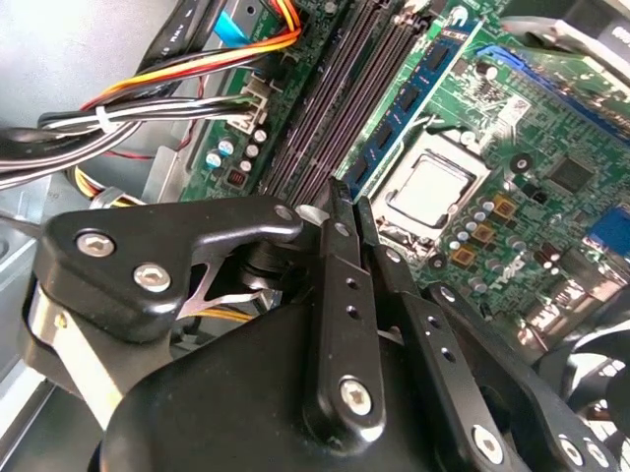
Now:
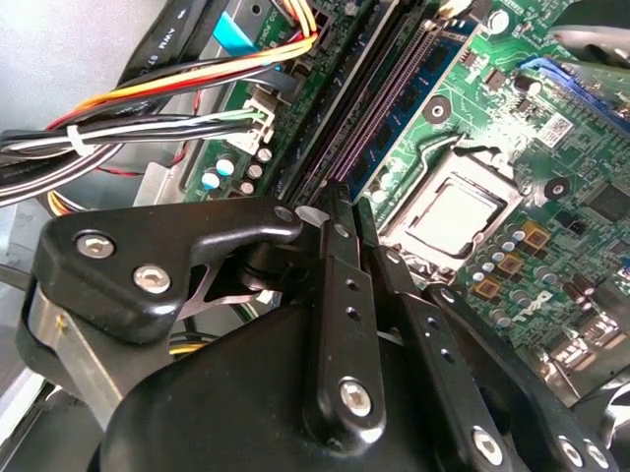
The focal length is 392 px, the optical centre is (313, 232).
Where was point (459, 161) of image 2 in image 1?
[431, 139]
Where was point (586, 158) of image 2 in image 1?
[544, 135]
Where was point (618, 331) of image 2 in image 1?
[585, 295]
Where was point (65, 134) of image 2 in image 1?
[94, 113]
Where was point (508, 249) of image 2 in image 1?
[480, 219]
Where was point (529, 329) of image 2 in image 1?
[505, 297]
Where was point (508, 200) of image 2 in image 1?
[477, 174]
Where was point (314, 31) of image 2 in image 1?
[298, 26]
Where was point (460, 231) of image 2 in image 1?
[435, 203]
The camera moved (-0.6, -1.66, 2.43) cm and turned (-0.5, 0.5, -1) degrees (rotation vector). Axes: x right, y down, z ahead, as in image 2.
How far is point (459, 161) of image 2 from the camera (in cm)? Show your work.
In image 1: (431, 139)
Lens distortion: small
Corrected for the turn = (431, 139) rotated by (0.5, -0.5, 1) degrees = (429, 138)
Parallax in x = 429 − 459 = -30 px
Pixels from centre = 429 − 313 = 116 px
Depth = (focal length × move right − pixels from centre × move ahead) ÷ parallax = (392 × (-0.6) − 116 × 2.43) ÷ (-30) = (-235.2 − 281.88) ÷ (-30) = -517.08 ÷ (-30) = 17.2 cm
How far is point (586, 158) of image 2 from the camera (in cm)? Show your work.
In image 1: (544, 135)
Lens distortion: small
Corrected for the turn = (544, 135) rotated by (0.5, -0.5, 1) degrees = (542, 136)
Parallax in x = 542 − 586 = -44 px
Pixels from centre = 542 − 313 = 229 px
Depth = (focal length × move right − pixels from centre × move ahead) ÷ parallax = (392 × (-0.6) − 229 × 2.43) ÷ (-44) = (-235.2 − 556.47) ÷ (-44) = -791.67 ÷ (-44) = 18.0 cm
